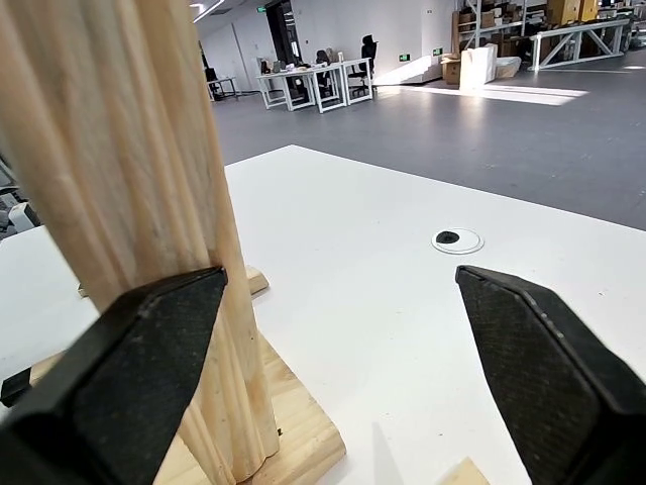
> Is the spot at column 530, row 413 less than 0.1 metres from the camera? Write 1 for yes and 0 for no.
1
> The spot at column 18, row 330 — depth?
It's roughly 0.332 metres from the lens.
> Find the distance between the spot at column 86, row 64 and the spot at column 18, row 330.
Around 0.418 metres.
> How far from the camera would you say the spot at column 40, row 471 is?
Close to 0.042 metres.
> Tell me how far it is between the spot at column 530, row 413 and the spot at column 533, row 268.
Close to 0.257 metres.
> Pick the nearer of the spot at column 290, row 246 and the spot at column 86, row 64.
The spot at column 86, row 64, it seems.
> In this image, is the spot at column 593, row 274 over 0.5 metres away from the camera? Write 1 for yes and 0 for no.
0
